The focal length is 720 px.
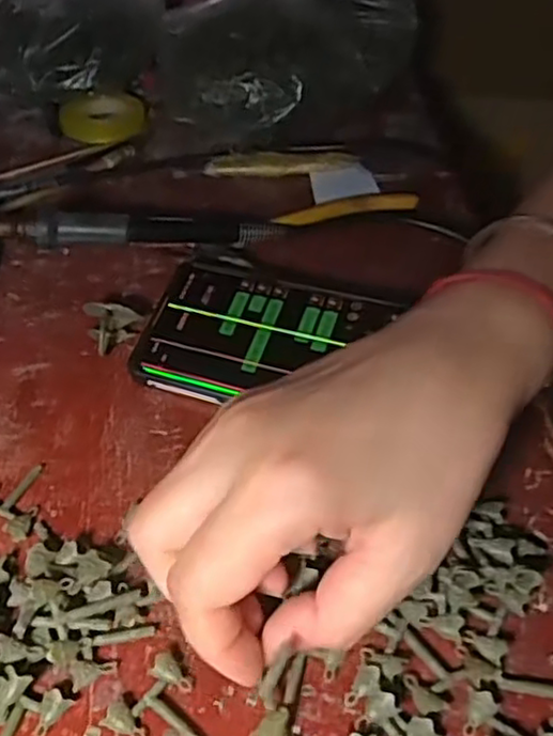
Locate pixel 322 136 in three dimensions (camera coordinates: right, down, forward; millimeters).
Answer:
(29, -156, 494)

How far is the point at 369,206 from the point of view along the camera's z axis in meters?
0.443

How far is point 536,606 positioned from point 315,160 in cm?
30.9

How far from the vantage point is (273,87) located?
1.554 ft

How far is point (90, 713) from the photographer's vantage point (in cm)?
23.7

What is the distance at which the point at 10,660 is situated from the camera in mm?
232

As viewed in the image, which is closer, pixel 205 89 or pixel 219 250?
pixel 219 250

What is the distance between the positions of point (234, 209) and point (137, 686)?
0.297 meters

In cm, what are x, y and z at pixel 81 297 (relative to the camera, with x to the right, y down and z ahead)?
(-10.8, -3.9, 38.8)

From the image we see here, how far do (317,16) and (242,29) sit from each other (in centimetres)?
5.9

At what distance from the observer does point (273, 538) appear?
0.198 metres

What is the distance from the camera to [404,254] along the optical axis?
412 millimetres

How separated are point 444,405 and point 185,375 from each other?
0.149 meters

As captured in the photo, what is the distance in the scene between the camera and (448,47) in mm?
723

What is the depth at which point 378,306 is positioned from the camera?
35.5cm

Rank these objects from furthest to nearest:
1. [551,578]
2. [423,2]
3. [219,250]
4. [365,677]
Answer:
[423,2] → [219,250] → [551,578] → [365,677]

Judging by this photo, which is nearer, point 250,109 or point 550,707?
point 550,707

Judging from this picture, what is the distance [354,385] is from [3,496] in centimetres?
16.8

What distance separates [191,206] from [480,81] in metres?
0.448

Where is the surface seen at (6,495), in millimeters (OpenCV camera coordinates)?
(-116, 55, 298)

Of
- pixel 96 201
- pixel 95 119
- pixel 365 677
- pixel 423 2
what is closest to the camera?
pixel 365 677

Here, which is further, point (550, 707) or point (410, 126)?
point (410, 126)

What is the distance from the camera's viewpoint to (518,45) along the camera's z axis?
72.6 cm
